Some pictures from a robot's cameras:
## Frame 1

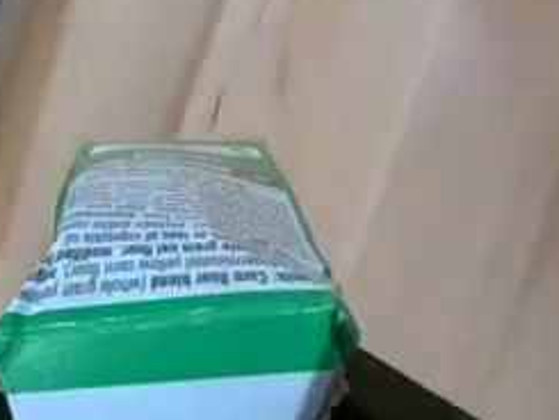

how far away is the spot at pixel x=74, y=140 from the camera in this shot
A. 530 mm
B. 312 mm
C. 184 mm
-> B
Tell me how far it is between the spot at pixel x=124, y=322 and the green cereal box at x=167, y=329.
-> 4 mm
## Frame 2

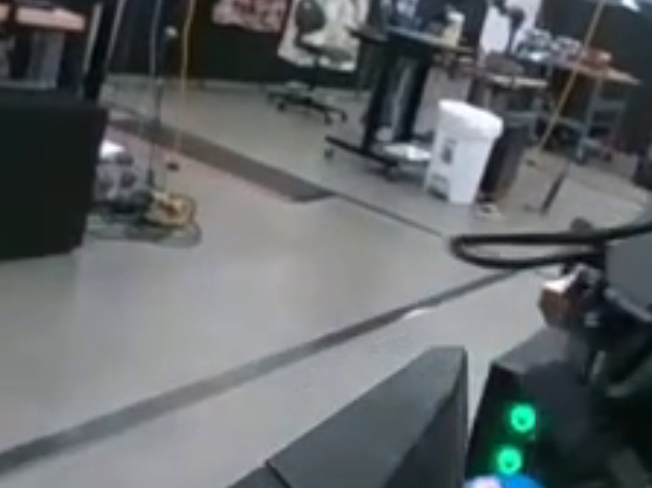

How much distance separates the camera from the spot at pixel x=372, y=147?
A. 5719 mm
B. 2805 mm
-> A
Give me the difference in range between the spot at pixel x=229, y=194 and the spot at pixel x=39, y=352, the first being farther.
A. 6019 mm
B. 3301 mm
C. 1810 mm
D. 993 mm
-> C
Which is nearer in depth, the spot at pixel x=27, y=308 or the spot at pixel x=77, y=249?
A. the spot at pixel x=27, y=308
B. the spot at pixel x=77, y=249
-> A
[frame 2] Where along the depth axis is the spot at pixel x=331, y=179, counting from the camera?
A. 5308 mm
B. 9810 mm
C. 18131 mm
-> A
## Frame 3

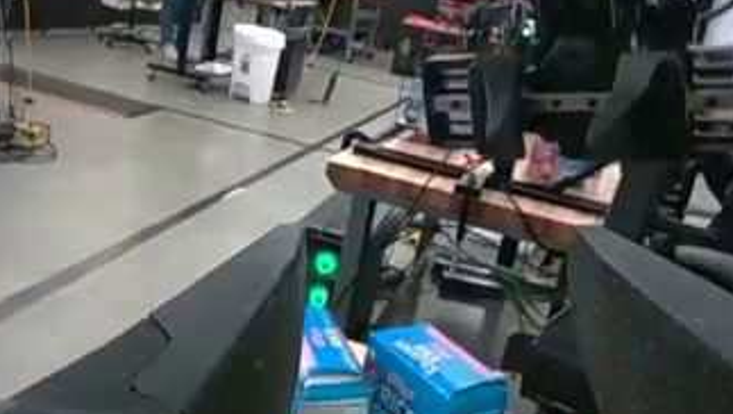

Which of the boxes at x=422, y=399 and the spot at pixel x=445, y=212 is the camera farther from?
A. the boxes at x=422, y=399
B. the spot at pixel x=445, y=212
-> B
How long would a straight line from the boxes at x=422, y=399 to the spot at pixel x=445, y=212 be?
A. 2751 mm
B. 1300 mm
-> B
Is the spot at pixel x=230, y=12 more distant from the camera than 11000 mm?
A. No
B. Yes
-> A
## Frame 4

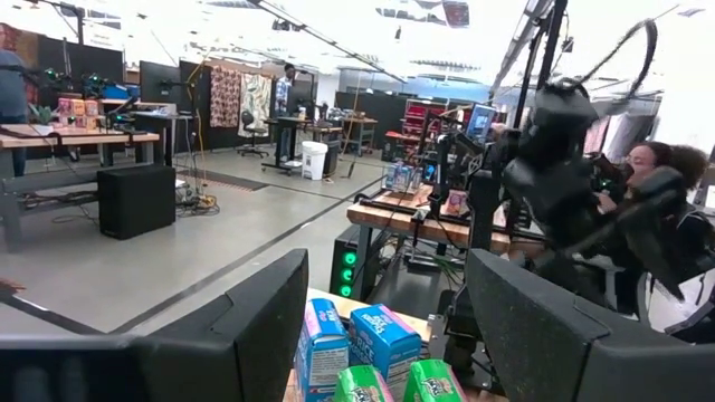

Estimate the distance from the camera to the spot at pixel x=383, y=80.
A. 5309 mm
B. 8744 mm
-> A
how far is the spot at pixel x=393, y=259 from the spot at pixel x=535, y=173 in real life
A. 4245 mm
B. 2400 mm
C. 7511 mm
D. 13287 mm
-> B
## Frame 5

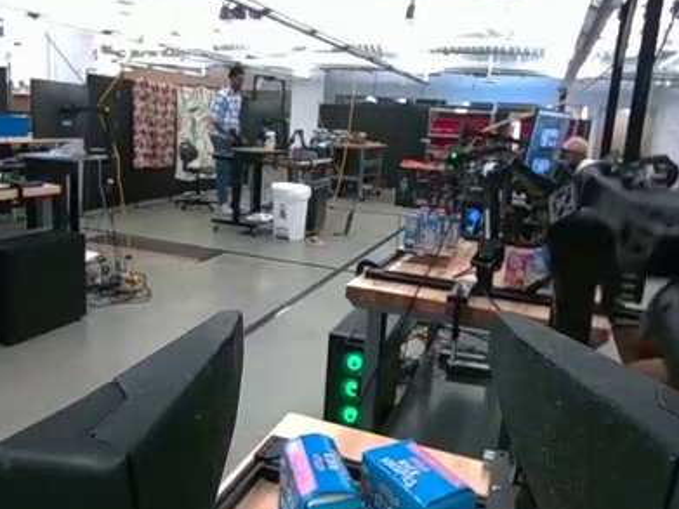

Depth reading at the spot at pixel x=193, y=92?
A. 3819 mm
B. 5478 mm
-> B
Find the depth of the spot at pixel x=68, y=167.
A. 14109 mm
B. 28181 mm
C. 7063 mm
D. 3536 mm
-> D
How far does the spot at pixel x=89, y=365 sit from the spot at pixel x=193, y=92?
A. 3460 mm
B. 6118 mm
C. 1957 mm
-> A
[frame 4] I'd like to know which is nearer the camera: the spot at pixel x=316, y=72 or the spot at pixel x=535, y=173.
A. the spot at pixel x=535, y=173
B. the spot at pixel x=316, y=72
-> A
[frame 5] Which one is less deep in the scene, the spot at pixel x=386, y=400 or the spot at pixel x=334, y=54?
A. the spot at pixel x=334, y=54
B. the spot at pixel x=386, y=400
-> B
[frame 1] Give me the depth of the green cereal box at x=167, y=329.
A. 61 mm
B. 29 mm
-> A
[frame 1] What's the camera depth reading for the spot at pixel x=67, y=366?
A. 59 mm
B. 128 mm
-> A
